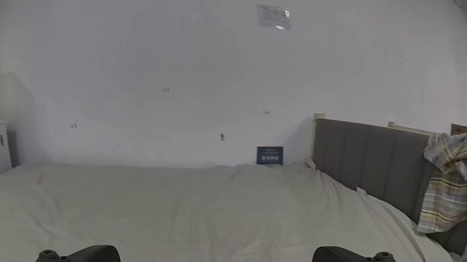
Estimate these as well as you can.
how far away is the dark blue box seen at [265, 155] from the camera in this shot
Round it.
1.27 metres.
